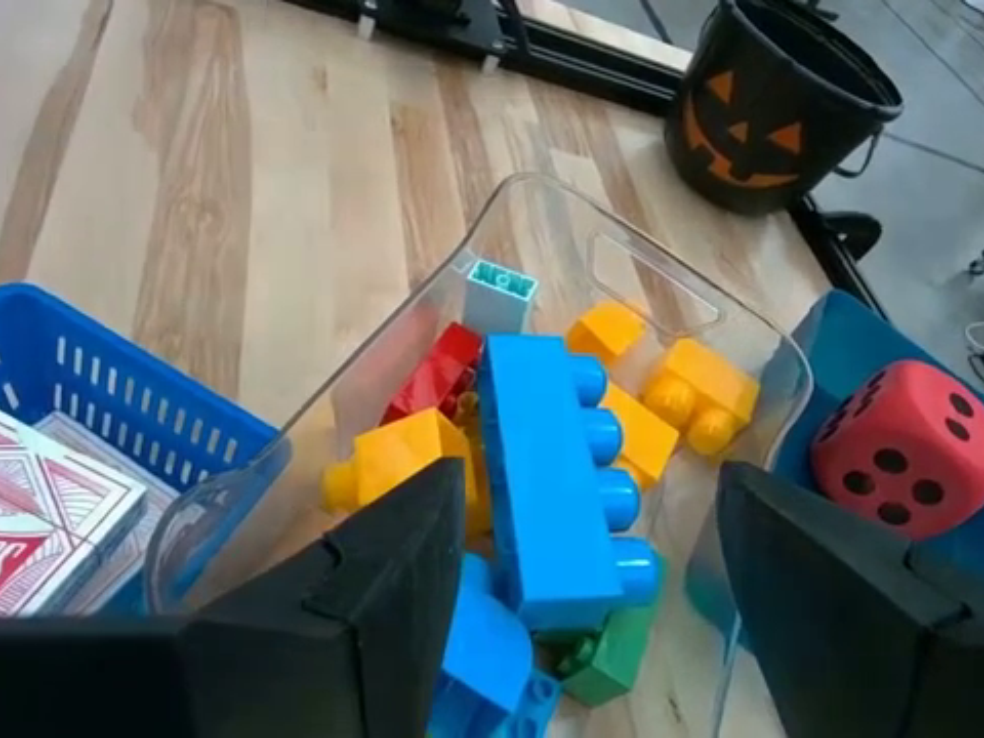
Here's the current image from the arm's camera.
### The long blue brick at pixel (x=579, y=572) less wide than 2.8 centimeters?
no

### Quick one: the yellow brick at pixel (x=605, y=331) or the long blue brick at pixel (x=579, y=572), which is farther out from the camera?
the yellow brick

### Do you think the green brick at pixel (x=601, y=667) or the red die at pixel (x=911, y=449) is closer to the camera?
the green brick

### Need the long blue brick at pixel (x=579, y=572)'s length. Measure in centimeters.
about 12.8 centimeters

